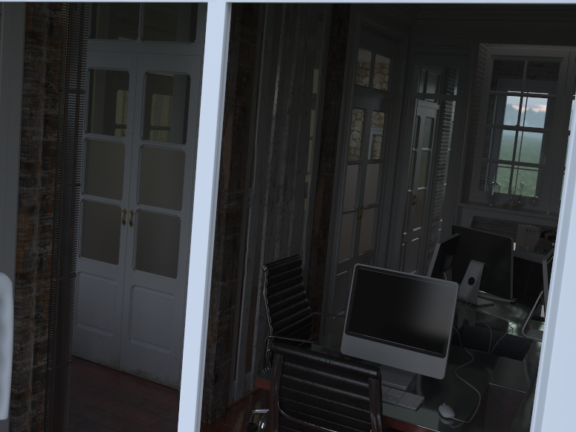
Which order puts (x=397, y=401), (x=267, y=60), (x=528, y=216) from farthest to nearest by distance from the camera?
(x=528, y=216)
(x=267, y=60)
(x=397, y=401)

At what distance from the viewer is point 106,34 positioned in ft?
14.6

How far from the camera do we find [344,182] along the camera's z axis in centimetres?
515

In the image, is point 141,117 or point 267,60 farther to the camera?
point 141,117

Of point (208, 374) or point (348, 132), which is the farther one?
point (348, 132)

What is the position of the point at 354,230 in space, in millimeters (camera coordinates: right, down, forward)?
(574, 128, 5697)

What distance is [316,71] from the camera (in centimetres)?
1069

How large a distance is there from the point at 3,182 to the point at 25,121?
25 cm

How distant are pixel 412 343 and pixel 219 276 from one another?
4.44 ft

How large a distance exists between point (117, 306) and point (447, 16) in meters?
3.77

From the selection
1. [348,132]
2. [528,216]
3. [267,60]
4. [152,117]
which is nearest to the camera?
[267,60]

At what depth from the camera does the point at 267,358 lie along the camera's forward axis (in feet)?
12.2

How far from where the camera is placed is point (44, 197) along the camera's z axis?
2718 millimetres

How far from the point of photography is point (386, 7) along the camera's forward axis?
17.3 feet

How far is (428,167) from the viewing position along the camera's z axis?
741 cm

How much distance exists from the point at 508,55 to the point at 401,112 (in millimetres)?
1106

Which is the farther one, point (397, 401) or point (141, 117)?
point (141, 117)

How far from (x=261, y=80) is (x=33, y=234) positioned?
1779 mm

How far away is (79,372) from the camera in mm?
4573

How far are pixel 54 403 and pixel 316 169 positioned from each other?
8.34 feet

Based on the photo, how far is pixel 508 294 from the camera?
14.0 feet

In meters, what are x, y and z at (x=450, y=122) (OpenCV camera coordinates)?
(1.92, -1.11, 7.73)

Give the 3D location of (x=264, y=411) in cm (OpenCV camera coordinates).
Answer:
(-14, 114, 389)
